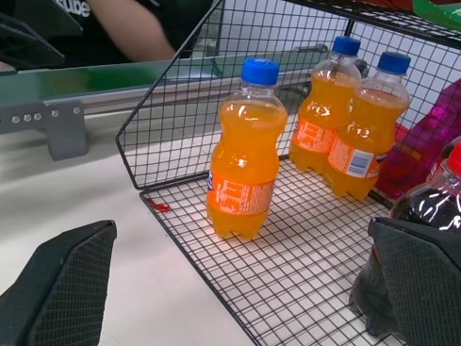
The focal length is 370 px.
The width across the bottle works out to 5 centimetres.
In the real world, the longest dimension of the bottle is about 16 centimetres.
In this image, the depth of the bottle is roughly 31 centimetres.
